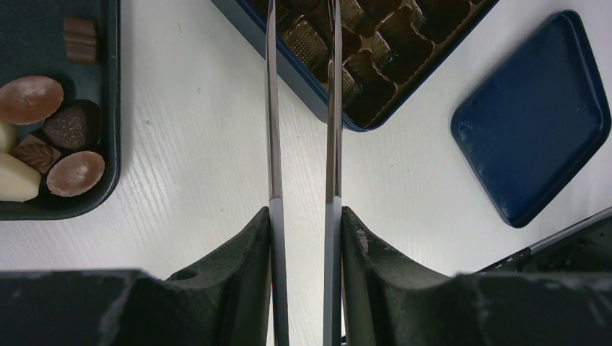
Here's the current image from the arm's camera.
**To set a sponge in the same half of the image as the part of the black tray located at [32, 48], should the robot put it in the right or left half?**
left

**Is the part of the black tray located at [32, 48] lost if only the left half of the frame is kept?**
no

